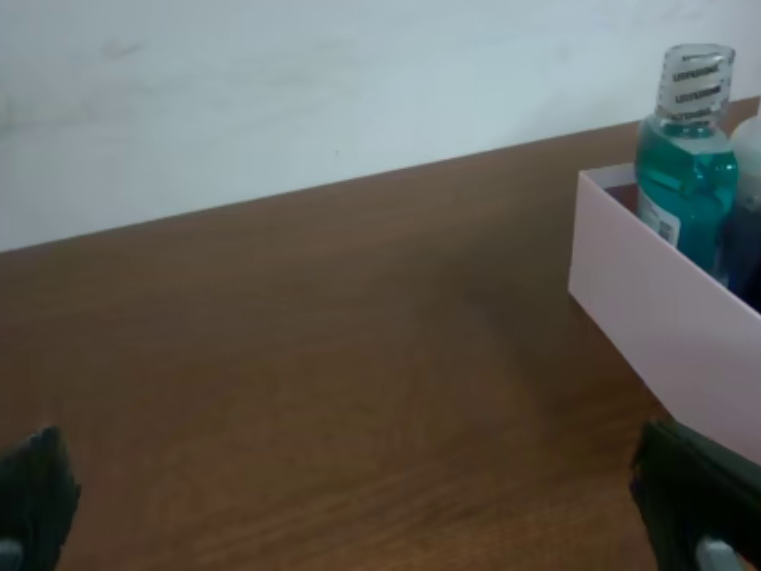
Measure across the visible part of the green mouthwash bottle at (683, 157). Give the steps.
Actual size ≈ 4.7 cm
Endpoints: (636, 157), (734, 157)
Size in pixels = 734 - 636 = 98 px
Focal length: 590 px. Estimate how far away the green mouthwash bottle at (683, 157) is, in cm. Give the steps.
Depth = focal length * actual size / size in pixels = 590 * 4.7 / 98 = 28.3 cm
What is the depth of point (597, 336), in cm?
37.5
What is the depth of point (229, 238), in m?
0.555
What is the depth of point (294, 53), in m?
0.578
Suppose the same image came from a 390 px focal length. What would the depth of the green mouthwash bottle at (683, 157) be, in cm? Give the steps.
Depth = focal length * actual size / size in pixels = 390 * 4.7 / 98 = 18.7 cm
